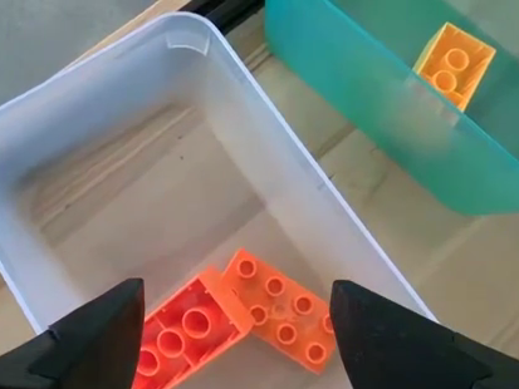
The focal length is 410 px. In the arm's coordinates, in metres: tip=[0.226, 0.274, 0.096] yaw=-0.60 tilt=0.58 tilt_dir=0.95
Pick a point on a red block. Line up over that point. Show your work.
Red block: at (179, 341)
Going straight down, the gripper lands at: (230, 310)
Error right in the picture ≈ -0.021 m
Error up in the picture ≈ -0.013 m
Picture right, in the arm's axes = (cos(yaw), sin(yaw)) = (cos(-0.60), sin(-0.60)) = (0.825, -0.565)
Picture up, in the arm's axes = (-sin(yaw), cos(yaw)) = (0.565, 0.825)
Move = error right × picture right + error up × picture up = -0.021 × (0.825, -0.565) + (-0.013) × (0.565, 0.825) = (-0.025, 0.001) m
Target = tip + move = (0.226, 0.274) + (-0.025, 0.001) = (0.201, 0.275) m
Distance to move = √((-0.025)² + 0.001²) = 0.025 m
Lined up already (within 0.02 m)? 0.025 ≥ 0.02, so no
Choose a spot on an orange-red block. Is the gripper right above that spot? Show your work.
Orange-red block: at (287, 311)
Going straight down, the gripper lands at: (230, 310)
Error right in the picture ≈ 0.029 m
Error up in the picture ≈ 0.000 m
Picture right, in the arm's axes = (cos(yaw), sin(yaw)) = (cos(-0.60), sin(-0.60)) = (0.825, -0.565)
Picture up, in the arm's axes = (-sin(yaw), cos(yaw)) = (0.565, 0.825)
Move = error right × picture right + error up × picture up = 0.029 × (0.825, -0.565) + 0.000 × (0.565, 0.825) = (0.024, -0.016) m
Target = tip + move = (0.226, 0.274) + (0.024, -0.016) = (0.250, 0.258) m
Distance to move = √(0.024² + (-0.016)²) = 0.029 m
Lined up (within 0.02 m)? 0.029 ≥ 0.02, so no
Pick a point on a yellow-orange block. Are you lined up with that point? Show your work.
Yellow-orange block: at (454, 62)
Going straight down, the gripper lands at: (230, 310)
Error right in the picture ≈ 0.130 m
Error up in the picture ≈ 0.138 m
Picture right, in the arm's axes = (cos(yaw), sin(yaw)) = (cos(-0.60), sin(-0.60)) = (0.825, -0.565)
Picture up, in the arm's axes = (-sin(yaw), cos(yaw)) = (0.565, 0.825)
Move = error right × picture right + error up × picture up = 0.130 × (0.825, -0.565) + 0.138 × (0.565, 0.825) = (0.185, 0.040) m
Target = tip + move = (0.226, 0.274) + (0.185, 0.040) = (0.411, 0.314) m
Distance to move = √(0.185² + 0.040²) = 0.189 m
Lined up (within 0.02 m)? 0.189 ≥ 0.02, so no
